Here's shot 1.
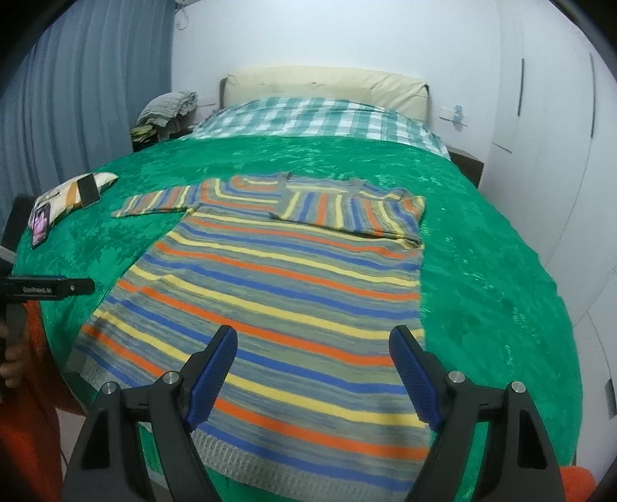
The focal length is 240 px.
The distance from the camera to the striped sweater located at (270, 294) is 248 millimeters.
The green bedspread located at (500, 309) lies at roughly 226 millimeters from the camera.
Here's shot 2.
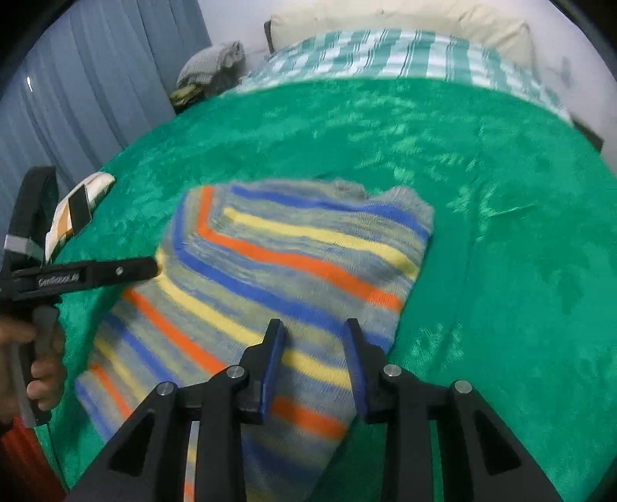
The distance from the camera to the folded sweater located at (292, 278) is 133 millimeters.
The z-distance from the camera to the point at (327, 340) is 113 millimeters.
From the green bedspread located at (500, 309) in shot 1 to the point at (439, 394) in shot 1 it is 256 millimeters.
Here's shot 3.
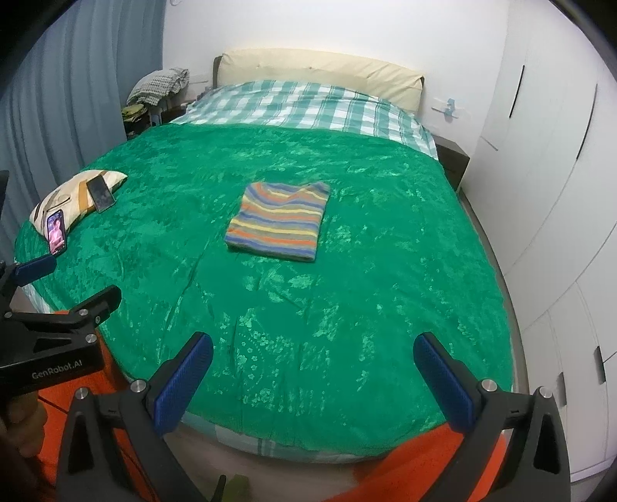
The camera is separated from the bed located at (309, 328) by 382 millimeters.
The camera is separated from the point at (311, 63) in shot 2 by 880 millimeters.
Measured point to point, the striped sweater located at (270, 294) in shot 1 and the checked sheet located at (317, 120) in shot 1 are 1391 millimeters apart.
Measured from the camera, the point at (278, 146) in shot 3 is 892 millimeters away.
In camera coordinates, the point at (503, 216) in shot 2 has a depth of 141 millimeters.
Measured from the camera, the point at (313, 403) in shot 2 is 96 millimeters away.
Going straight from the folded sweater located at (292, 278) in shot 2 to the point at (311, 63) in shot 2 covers 1268 millimeters.
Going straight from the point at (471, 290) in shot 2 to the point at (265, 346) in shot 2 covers 119 millimeters.
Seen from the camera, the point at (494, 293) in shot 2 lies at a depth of 111 millimeters.
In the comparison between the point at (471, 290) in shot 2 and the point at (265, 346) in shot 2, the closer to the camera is the point at (265, 346) in shot 2.
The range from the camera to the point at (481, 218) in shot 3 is 1485 millimeters.
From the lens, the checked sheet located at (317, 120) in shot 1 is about 1281 millimeters away.
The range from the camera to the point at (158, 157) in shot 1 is 847 millimeters.
